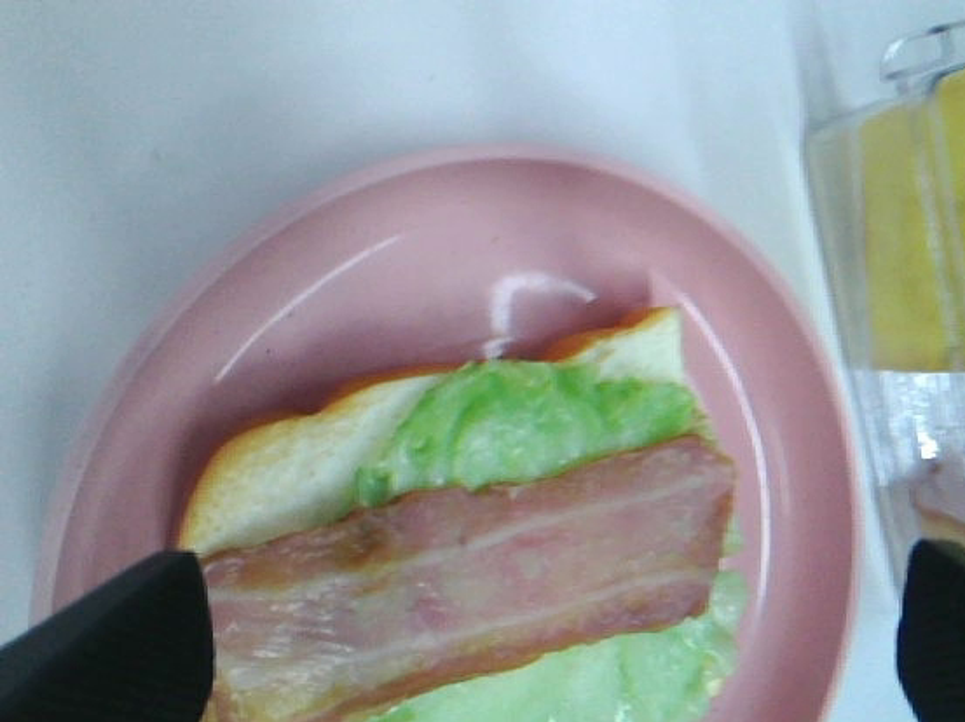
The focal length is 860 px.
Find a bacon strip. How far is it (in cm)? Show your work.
Location: (444, 585)
Edge pixels: (439, 488), (496, 670)
Apparent size = sqrt((496 - 439)^2 + (670 - 488)^2) = 191 px
Physical size: about 4.6 cm
Depth = focal length * physical size / apparent size = 860 * 4.6 / 191 = 20.7 cm
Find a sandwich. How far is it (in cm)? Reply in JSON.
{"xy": [479, 602], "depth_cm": 20.0}
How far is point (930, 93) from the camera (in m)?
0.227
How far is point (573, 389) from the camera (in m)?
0.211
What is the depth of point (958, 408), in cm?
25.1
